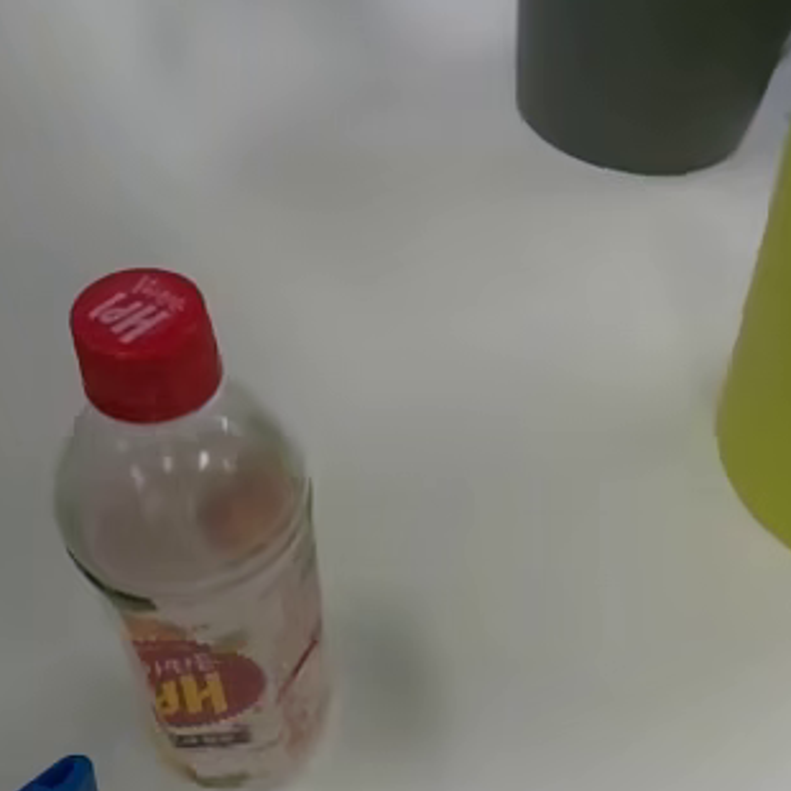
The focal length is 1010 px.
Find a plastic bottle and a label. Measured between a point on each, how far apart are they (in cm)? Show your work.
Plastic bottle: at (197, 542), depth ≈ 24.8 cm
Label: at (202, 687), depth ≈ 30.6 cm
Gap across the image ≈ 5.0 cm
Depth gap = 30.6 - 24.8 = 5.8 cm
Distance = sqrt(gap across the image^2 + depth gap^2) = sqrt(5.0^2 + 5.8^2) = 7.7 cm
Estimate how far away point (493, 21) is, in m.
0.731
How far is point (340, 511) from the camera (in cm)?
45.3
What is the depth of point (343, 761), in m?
0.381
